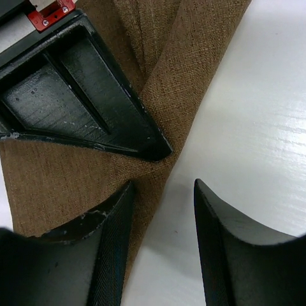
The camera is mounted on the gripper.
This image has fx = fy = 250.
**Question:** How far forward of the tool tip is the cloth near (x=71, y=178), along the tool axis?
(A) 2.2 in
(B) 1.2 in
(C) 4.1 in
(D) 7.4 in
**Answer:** (B) 1.2 in

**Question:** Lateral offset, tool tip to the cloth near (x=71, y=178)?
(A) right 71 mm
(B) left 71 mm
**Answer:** (B) left 71 mm

